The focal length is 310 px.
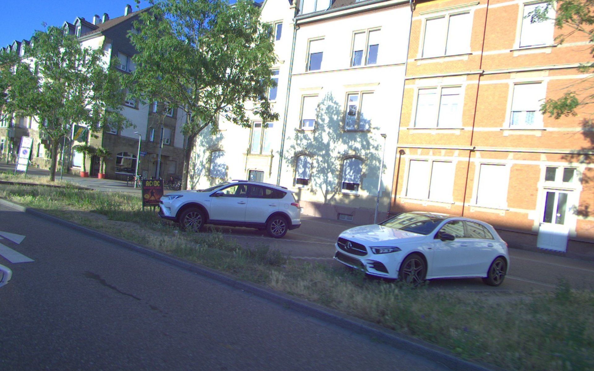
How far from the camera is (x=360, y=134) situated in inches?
689

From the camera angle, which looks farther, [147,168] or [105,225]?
[147,168]

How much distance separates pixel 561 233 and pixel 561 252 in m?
0.76

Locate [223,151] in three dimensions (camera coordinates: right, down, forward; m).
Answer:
(-5.73, -3.08, 23.35)

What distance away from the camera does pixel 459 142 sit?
14.8 m

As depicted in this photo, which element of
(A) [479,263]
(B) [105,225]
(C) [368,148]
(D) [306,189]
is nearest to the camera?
(A) [479,263]

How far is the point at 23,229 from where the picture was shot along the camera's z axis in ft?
21.7

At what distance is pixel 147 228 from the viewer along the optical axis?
8.18 metres

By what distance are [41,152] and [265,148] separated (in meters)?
36.9

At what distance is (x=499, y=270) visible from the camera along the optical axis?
692cm

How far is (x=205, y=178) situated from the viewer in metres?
23.9

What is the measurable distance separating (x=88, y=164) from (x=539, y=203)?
39652 mm

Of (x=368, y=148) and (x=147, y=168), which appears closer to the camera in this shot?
(x=368, y=148)

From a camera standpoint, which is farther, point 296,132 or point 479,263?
point 296,132

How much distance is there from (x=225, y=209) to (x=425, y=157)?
11.0 meters

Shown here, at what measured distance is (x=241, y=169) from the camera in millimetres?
21752

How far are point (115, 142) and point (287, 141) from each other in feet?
82.3

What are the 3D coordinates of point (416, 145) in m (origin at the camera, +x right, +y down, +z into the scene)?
(6.05, -2.38, 15.63)

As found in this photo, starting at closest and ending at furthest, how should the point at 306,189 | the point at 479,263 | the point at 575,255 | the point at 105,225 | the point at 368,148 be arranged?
the point at 479,263
the point at 105,225
the point at 575,255
the point at 368,148
the point at 306,189

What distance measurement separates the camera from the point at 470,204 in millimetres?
14518

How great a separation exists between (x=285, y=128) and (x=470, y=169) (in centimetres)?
1104

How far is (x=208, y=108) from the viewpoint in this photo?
11.6 m

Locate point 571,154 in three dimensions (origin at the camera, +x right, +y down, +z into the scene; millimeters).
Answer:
(11371, -1598, 12721)
